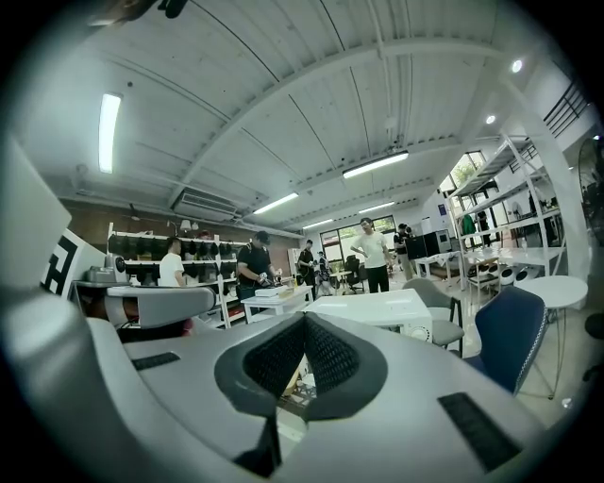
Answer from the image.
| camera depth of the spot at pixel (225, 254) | 2.91 meters |
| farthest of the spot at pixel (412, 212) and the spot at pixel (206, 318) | the spot at pixel (412, 212) |
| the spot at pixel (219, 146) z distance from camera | 1.48 meters |
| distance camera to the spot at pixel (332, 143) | 2.08 meters |
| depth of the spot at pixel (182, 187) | 2.00 meters |
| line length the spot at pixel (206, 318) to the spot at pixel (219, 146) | 2.84 meters |
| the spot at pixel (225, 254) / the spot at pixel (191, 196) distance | 1.40 meters |
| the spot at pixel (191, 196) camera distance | 2.31 meters |
